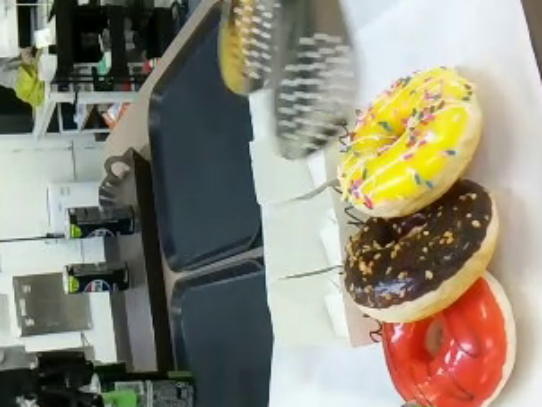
depth of the spot at (130, 225)
Tell me briefly.
Answer: 103 centimetres from the camera.
distance from the spot at (383, 255) to the spot at (130, 225)? Tell me briefly.
Answer: It's about 74 centimetres.
How far is the spot at (383, 255) from where the picture was taken? Tell me briefly.
Answer: About 35 centimetres.
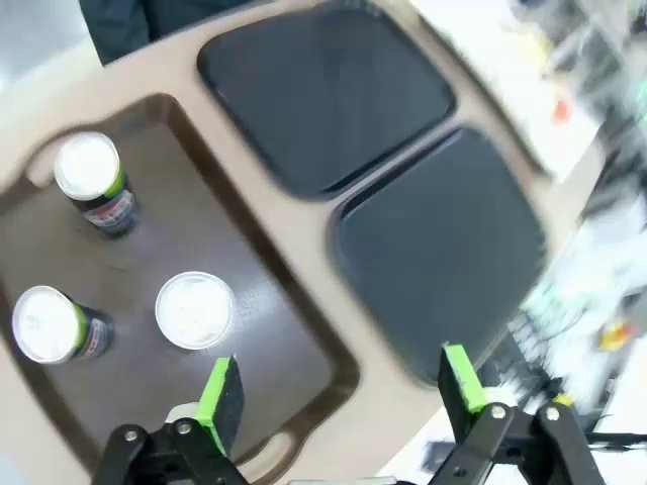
depth of the spot at (168, 273)
Tell me briefly.
Answer: 34 centimetres from the camera.
distance from the spot at (340, 105) to the spot at (86, 409)? Tell me briefly.
Answer: It's about 46 centimetres.
How far is the spot at (340, 105) from where the picture was taken? Tell me briefly.
Answer: About 46 centimetres.
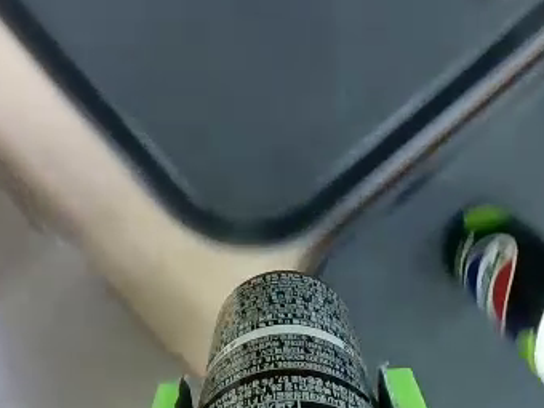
depth of the spot at (527, 370)
Tell me briefly.
Answer: 36 centimetres from the camera.
distance from the spot at (324, 141) to the spot at (93, 15)? Tell me briefly.
Answer: It's about 14 centimetres.
How far is the spot at (124, 263) from where the picture was taken? Tell me briefly.
Answer: About 31 centimetres.
